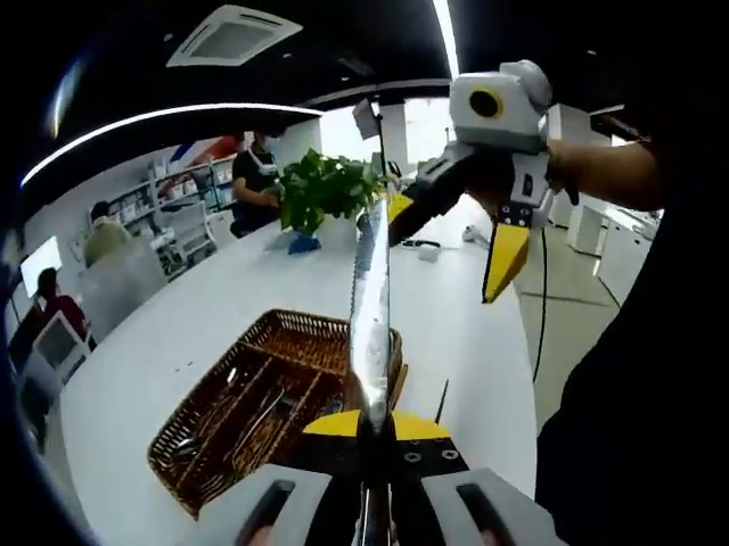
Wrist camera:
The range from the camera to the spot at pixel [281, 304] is 0.5 m.
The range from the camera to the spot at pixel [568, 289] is 1.7 m.
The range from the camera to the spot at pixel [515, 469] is 0.2 m.
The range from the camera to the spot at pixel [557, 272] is 2.0 m.
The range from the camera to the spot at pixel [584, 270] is 2.0 m.
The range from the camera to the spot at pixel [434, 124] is 4.1 m.
